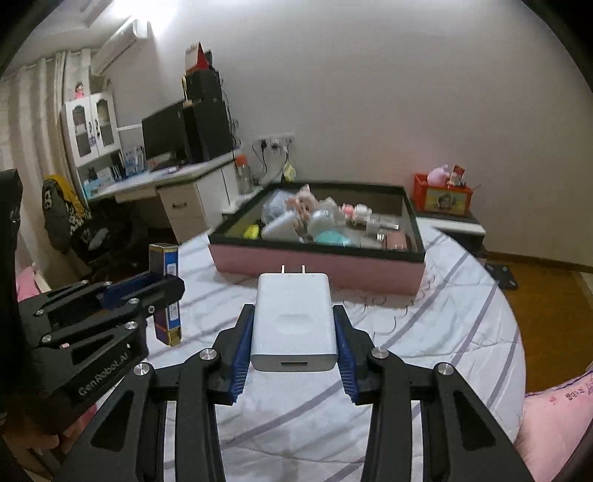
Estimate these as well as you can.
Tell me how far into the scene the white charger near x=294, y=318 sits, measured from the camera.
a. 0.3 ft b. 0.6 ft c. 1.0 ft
a
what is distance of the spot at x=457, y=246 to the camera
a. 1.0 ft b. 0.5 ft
a
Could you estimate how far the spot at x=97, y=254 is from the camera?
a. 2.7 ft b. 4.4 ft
b
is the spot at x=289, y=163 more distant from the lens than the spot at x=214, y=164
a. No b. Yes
b
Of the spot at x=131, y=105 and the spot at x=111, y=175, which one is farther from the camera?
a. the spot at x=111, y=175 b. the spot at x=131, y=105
a
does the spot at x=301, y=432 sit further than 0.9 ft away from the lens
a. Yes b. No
b
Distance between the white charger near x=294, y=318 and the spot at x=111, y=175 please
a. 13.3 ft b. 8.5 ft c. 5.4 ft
b
